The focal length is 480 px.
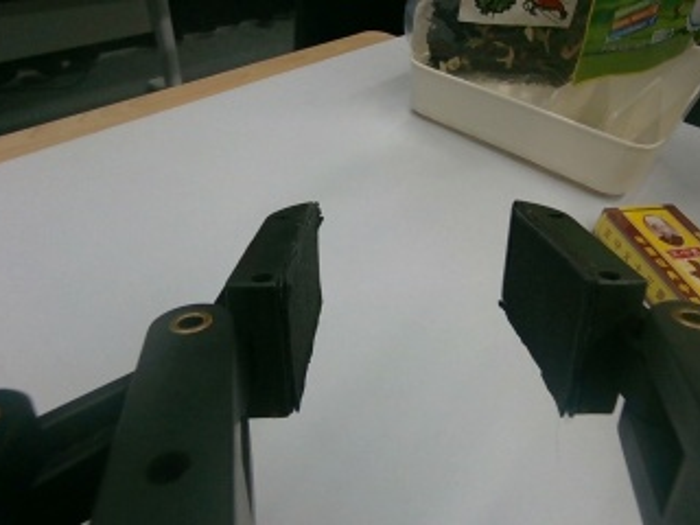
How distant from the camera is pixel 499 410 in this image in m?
0.225

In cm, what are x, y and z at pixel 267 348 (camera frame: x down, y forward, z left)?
(1.5, 8.1, 1.4)

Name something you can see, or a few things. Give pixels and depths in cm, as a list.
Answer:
- tray (554, 117): 34.8 cm

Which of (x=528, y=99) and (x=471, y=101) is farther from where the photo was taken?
(x=528, y=99)

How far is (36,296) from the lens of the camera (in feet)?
0.851

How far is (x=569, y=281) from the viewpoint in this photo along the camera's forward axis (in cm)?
8.2

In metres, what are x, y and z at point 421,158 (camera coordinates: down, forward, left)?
(-0.087, 0.392, -0.060)

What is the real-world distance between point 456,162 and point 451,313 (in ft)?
0.559

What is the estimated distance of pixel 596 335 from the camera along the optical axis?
7.9 cm

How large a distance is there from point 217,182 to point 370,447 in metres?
0.222

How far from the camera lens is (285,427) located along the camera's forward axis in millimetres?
213

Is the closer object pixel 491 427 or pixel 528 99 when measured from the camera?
pixel 491 427

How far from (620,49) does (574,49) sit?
5.0 cm

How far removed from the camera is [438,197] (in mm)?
352

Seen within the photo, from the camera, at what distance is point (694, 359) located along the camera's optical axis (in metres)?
0.062

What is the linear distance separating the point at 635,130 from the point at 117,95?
6.194 feet

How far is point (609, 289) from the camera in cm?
7.6

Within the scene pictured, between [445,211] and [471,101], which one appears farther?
[471,101]
